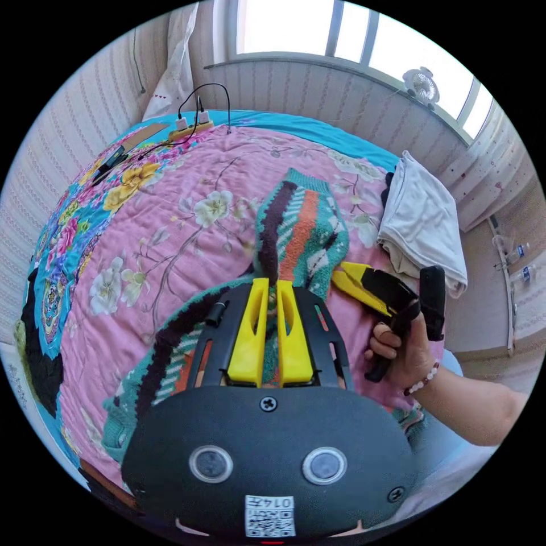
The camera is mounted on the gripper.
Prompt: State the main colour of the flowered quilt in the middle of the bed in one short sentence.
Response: The flowered quilt is mainly pink.

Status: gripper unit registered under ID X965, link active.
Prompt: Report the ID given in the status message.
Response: The ID is X965.

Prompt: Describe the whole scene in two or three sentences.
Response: A bed with floral covers stands in a bright room with patterned walls and a window. A striped, multicoloured knitted garment lies on it, near a folded white cloth and a power strip with cables. Black and yellow grippers reach in over the bed, and a person's hand holds the one on the right.

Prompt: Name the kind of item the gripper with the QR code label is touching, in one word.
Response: Sweater

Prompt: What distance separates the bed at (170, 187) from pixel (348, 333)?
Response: about 47.4 centimetres

